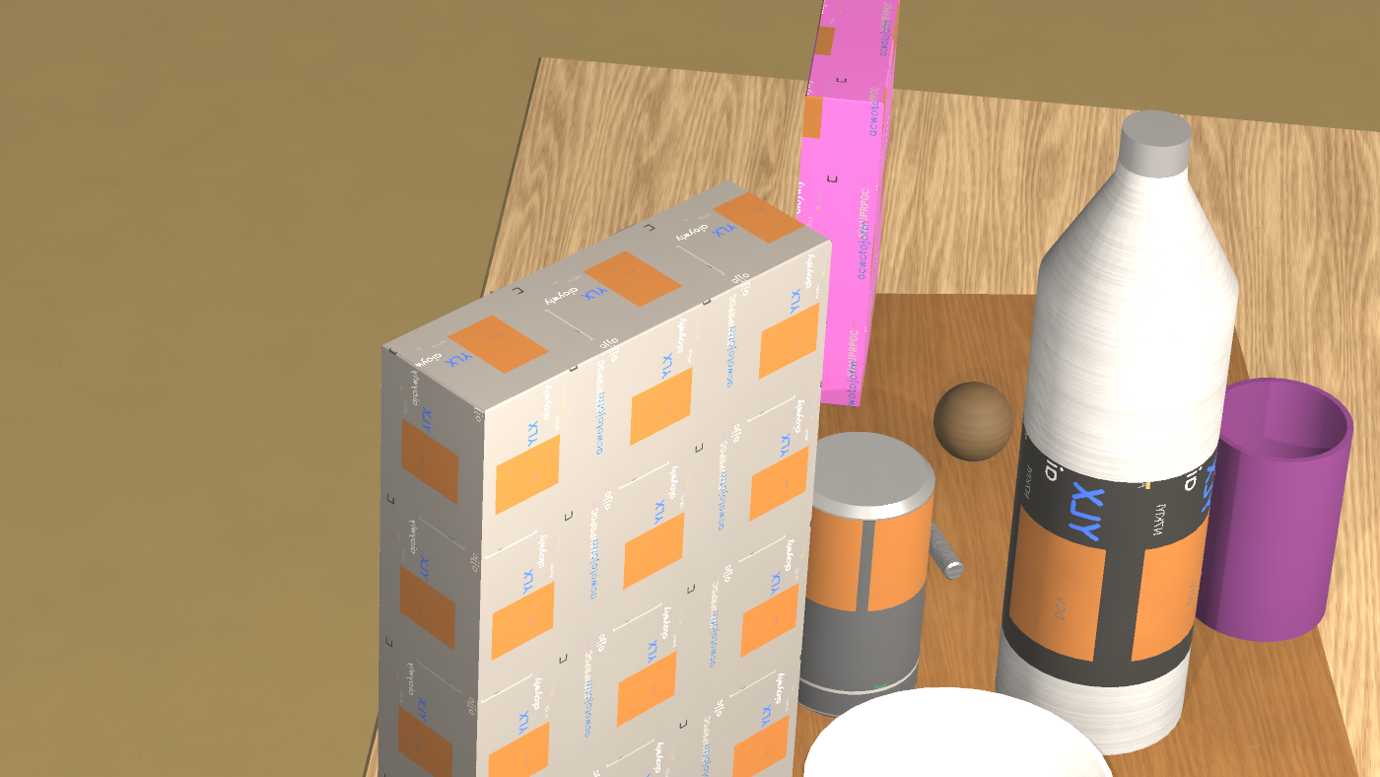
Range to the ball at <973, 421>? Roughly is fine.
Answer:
It's 2.3 m away.
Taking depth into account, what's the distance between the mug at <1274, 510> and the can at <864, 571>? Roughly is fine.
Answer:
Looks like 0.2 m.
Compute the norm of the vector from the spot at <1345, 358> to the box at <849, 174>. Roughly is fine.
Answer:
It's about 0.3 m.
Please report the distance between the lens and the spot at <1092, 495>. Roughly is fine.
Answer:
I'd say 2.1 m.
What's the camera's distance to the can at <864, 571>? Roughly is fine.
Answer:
That's 2.1 m.
